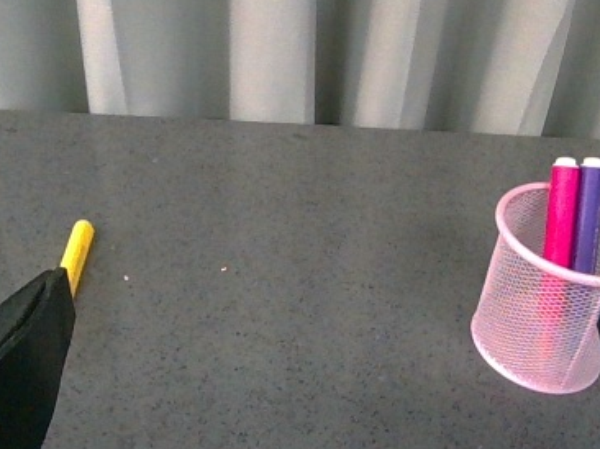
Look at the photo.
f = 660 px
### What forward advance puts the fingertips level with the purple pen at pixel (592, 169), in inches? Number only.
9.1

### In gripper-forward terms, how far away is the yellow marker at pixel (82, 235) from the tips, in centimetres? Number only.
31.2

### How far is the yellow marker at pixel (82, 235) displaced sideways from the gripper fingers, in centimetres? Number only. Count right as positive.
-14.6

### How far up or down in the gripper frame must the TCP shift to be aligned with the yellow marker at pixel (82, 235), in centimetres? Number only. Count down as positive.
22.0

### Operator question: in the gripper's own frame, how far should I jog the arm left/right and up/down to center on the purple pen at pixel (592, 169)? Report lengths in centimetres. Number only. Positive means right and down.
[16.9, 11.5]

